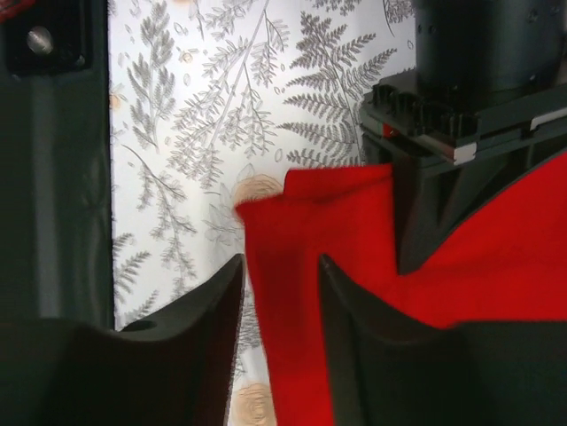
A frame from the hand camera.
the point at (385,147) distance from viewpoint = 6.7 in
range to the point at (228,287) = 4.1 in
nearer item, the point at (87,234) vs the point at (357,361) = the point at (357,361)
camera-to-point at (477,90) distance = 5.4 in
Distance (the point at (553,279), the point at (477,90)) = 5.3 in
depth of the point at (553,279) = 7.9 in
